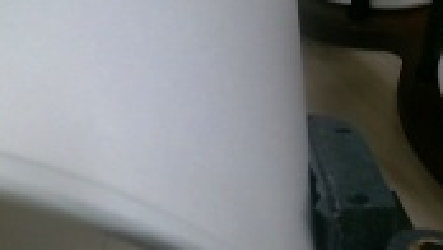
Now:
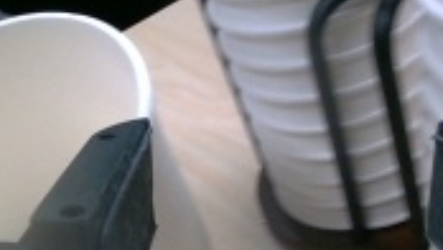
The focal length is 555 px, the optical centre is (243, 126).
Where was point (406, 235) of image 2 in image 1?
[416, 23]
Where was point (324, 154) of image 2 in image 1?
out of view
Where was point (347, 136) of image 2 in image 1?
out of view
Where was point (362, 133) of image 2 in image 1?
out of view
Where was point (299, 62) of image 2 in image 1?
out of view
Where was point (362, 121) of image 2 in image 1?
out of view
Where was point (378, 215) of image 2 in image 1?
out of view
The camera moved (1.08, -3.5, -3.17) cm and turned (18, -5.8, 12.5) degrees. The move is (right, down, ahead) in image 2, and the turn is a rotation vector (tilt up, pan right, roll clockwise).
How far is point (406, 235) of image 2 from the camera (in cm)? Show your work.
Match in image 1: (416, 23)
Lens distortion: small
Without the rotation = (416, 23) rotated by (-18, 5.8, -12.5) degrees = (468, 155)
Shift in y = 155 - 235 = -80 px
Pixels from centre = 155 - 126 = 29 px
Depth = (focal length · move down - pixels from centre · move ahead) / shift = (555 · (-3.5) - 29 · (-3.17)) / (-80) = (-1942.5 - (-91.93)) / (-80) = -1850.57 / (-80) = 23.1 cm
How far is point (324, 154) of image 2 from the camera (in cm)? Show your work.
Match in image 1: out of view, so can't triangulate
Depth ≈ 22.0 cm
